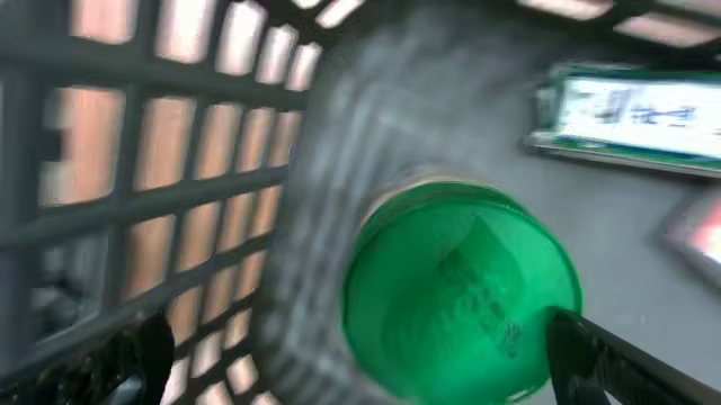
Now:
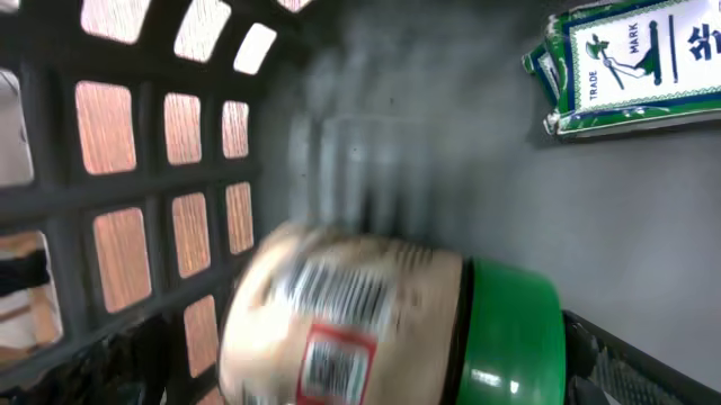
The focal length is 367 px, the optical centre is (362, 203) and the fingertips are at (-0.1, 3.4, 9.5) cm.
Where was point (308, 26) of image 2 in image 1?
[382, 3]
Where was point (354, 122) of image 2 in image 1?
[389, 92]
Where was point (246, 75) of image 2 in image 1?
[322, 27]
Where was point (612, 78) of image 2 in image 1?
[582, 118]
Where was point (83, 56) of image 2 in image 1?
out of view
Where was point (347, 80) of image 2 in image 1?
[395, 57]
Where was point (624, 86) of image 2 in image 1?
[587, 126]
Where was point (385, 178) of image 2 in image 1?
[403, 144]
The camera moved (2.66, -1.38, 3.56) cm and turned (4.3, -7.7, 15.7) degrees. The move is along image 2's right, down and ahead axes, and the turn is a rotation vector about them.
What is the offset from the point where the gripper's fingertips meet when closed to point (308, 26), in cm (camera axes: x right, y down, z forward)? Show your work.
Match in image 1: (382, 3)
Lens distortion: small
With the camera's turn undone = (382, 3) rotated by (-4.3, 7.7, -15.7) degrees = (380, 31)
Parallax in x = 380 - 308 = 72 px
Pixels from centre = 380 - 362 = 18 px
Depth = (focal length * move right - pixels from centre * move ahead) / parallax = (367 * 2.66 - 18 * 3.56) / 72 = (976.22 - 64.08) / 72 = 912.14 / 72 = 12.7 cm
Right of the camera = (x - centre x) * depth / focal length = (308 - 362) * 12.7 / 367 = -1.9 cm
Down from the camera = (y - centre y) * depth / focal length = (26 - 203) * 12.7 / 367 = -6.1 cm
From the fingertips = (right, down, depth) - fingertips = (-1.9, -6.1, 12.7) - (-0.1, 3.4, 9.5) = (-1.8, -9.5, 3.2) cm
Between the fingers? no
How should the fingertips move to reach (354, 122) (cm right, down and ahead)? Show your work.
Match in image 1: (389, 92)
Lens distortion: small
With the camera's turn undone = (389, 92) rotated by (-4.3, 7.7, -15.7) degrees = (410, 110)
Parallax in x = 410 - 354 = 56 px
Pixels from centre = 410 - 362 = 48 px
Depth = (focal length * move right - pixels from centre * move ahead) / parallax = (367 * 2.66 - 48 * 3.56) / 56 = (976.22 - 170.88) / 56 = 805.34 / 56 = 14.4 cm
Right of the camera = (x - centre x) * depth / focal length = (354 - 362) * 14.4 / 367 = -0.3 cm
Down from the camera = (y - centre y) * depth / focal length = (122 - 203) * 14.4 / 367 = -3.2 cm
From the fingertips = (right, down, depth) - fingertips = (-0.3, -3.2, 14.4) - (-0.1, 3.4, 9.5) = (-0.2, -6.6, 4.9) cm
Between the fingers? no
